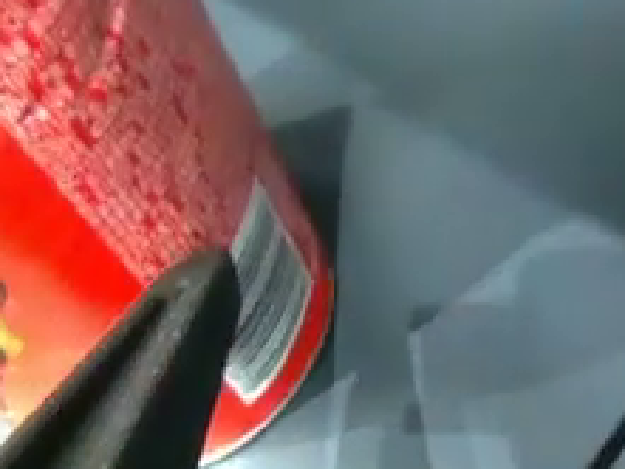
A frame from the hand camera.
**What depth would a depth sensor at the camera report for pixel (620, 444)?**
It's roughly 149 mm from the lens.

**which one closer to camera, pixel (538, 114) or pixel (504, 444)?**
Pixel (504, 444), by the look of it.

**From where this photo was taken, how far away is pixel (516, 21)?**
205 mm.

